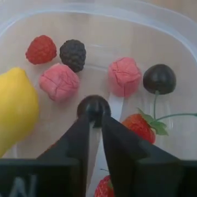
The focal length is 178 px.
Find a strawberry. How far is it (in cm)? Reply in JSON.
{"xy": [140, 126], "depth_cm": 12.7}
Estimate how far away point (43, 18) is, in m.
0.196
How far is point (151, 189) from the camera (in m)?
0.050
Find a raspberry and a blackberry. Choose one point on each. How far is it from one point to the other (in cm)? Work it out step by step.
Raspberry: at (40, 49), depth ≈ 15.0 cm
Blackberry: at (73, 53), depth ≈ 14.7 cm
Gap across the image ≈ 2.8 cm
Depth gap = 15.0 − 14.7 = 0.3 cm
Distance = √(gap across the image² + depth gap²) = √(2.8² + 0.3²) = 2.8 cm
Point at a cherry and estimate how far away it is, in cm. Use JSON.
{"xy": [159, 78], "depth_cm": 14.0}
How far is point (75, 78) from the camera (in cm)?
14.0
